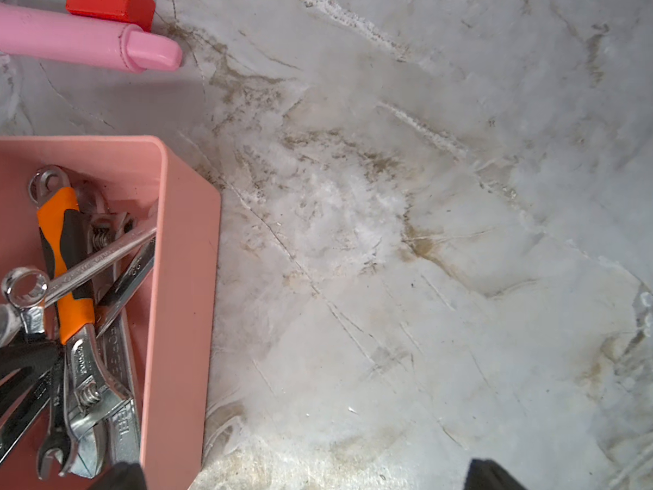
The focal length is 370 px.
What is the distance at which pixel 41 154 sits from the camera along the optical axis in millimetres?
241

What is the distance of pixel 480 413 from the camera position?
240 mm

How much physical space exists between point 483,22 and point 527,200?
115 mm

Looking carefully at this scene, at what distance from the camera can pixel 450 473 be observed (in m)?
0.240

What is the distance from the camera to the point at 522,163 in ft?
0.810

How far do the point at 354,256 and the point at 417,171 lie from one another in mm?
69

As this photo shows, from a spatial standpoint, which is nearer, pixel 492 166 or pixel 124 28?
pixel 492 166

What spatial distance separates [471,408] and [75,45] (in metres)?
0.382

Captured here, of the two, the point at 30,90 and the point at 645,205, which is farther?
the point at 30,90

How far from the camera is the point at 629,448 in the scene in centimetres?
22.3

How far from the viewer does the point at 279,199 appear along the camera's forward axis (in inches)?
10.89

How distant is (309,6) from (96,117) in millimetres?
198

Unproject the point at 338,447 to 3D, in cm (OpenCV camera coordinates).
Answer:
(0.8, 13.6, 25.5)

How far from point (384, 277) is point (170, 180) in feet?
0.490

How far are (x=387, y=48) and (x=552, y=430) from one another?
0.854ft

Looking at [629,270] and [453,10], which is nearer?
[629,270]

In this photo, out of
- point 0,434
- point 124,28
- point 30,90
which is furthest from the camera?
point 30,90

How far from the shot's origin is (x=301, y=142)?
0.276 metres

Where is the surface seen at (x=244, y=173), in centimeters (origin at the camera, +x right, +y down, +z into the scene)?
(-6.4, -5.0, 28.3)

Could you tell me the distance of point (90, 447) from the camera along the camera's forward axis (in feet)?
0.761

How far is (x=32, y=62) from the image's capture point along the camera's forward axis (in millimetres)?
330

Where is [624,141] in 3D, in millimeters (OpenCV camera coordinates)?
(181, -57, 237)

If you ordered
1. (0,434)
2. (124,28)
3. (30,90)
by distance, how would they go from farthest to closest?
(30,90) → (124,28) → (0,434)
